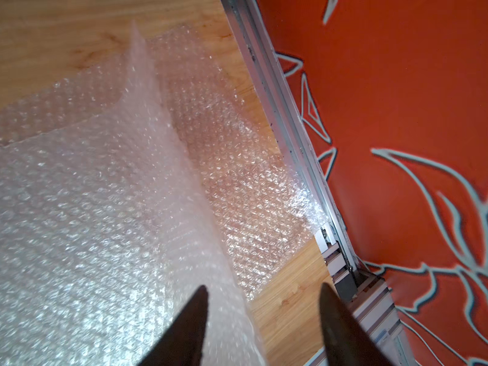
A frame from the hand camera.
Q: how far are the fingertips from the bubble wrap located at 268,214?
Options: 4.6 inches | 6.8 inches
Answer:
6.8 inches
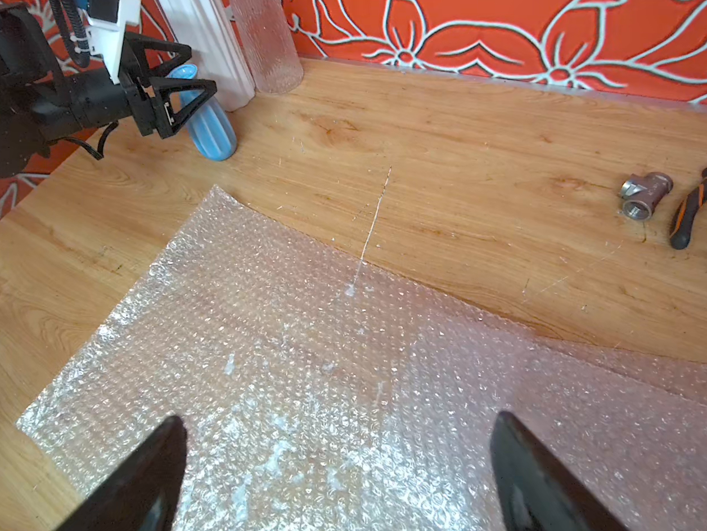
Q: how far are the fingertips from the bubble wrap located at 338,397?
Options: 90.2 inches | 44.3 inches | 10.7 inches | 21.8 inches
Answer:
10.7 inches
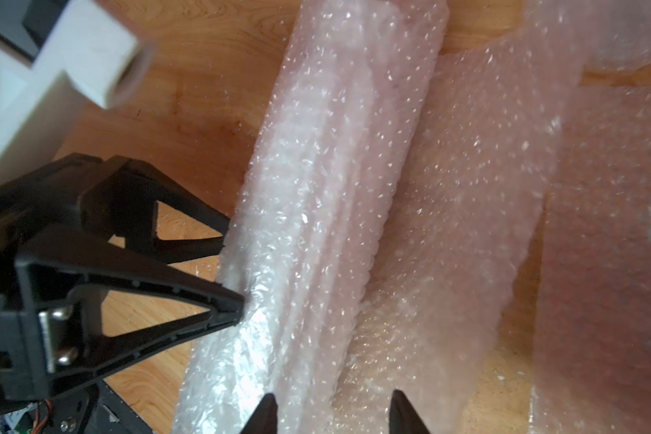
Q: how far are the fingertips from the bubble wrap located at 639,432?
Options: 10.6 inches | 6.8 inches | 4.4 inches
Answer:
6.8 inches
